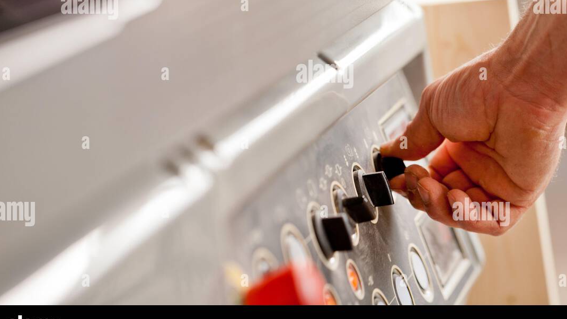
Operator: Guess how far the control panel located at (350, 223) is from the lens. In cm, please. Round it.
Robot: 78
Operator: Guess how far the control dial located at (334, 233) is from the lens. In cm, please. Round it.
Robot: 73
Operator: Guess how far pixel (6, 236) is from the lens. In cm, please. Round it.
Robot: 58
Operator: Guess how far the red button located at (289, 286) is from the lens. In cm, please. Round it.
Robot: 62
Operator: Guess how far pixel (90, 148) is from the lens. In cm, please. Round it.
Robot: 60
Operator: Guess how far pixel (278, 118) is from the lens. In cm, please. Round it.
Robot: 72
